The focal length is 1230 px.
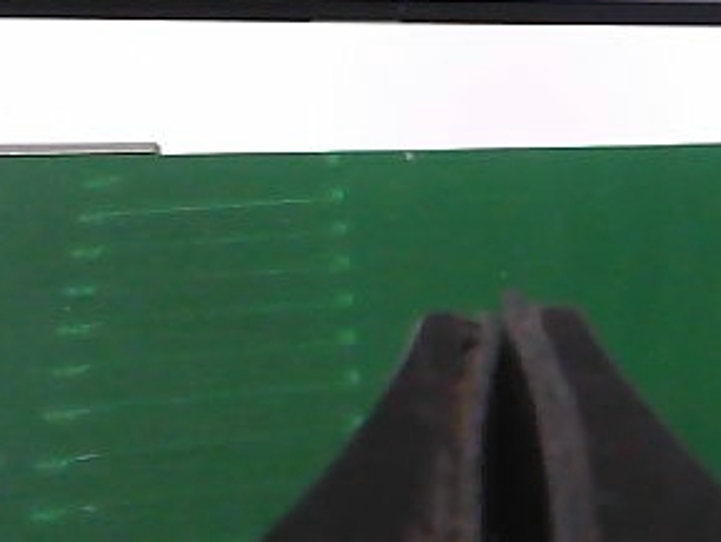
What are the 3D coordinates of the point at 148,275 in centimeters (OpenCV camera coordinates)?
(-6.1, 0.1, 37.2)

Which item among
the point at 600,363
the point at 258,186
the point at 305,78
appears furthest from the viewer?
the point at 305,78

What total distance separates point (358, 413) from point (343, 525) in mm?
261

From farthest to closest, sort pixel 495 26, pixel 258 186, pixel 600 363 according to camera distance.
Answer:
pixel 495 26, pixel 258 186, pixel 600 363

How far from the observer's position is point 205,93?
21.77 inches

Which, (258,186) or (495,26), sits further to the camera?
(495,26)

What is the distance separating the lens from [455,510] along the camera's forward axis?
0.259ft

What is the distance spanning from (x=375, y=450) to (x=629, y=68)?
521 millimetres

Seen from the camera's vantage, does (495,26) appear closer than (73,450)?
No

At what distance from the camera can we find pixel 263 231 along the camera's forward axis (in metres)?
0.387

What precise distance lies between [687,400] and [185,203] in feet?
0.542

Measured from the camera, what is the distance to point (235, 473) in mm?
324

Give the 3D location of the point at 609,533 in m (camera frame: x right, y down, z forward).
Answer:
(0.015, 0.015, 0.075)

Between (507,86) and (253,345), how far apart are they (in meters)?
0.255

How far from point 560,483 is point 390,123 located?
0.467 meters

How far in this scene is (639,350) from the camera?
0.356m

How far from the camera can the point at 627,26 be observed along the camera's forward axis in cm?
60.6

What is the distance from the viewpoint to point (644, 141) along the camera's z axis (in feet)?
1.772

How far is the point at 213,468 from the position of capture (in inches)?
12.78

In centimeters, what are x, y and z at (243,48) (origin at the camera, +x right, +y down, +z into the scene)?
(-5.5, -10.4, 57.9)

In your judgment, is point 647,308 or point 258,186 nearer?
point 647,308

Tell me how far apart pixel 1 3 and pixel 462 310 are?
0.331m

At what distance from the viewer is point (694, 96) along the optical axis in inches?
22.24
